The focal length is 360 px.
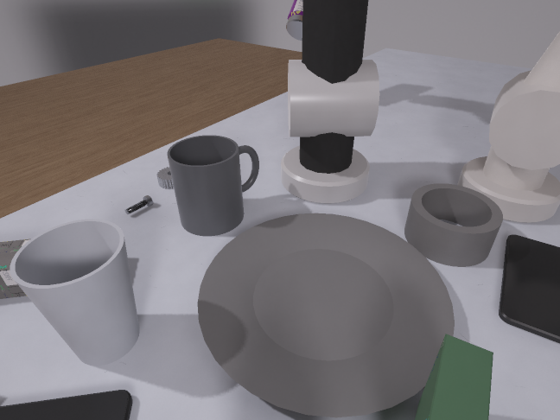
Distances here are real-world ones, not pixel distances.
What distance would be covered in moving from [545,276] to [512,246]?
4.7 centimetres

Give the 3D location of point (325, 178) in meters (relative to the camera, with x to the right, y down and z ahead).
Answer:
(0.061, -0.043, 0.491)

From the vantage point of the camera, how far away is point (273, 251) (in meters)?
0.42

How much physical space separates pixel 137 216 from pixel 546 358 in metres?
0.47

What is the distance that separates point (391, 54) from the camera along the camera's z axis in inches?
48.01

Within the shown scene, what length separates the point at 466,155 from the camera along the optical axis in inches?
24.17

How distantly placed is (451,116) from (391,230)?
44.2cm

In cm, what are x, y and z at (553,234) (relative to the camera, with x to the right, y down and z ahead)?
(34.0, 3.1, 44.5)

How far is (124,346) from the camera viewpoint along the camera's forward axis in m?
0.32

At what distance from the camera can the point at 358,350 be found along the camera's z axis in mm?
318

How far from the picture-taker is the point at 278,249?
41.9 cm

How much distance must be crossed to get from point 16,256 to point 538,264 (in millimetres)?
488

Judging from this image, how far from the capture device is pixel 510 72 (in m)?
1.03

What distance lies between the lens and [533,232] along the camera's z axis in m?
0.45

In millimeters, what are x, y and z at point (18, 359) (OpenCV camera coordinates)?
(-222, 127, 322)

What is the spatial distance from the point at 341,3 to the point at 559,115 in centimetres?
26.7

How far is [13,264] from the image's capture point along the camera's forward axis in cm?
26.3

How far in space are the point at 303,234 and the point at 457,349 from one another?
232 mm
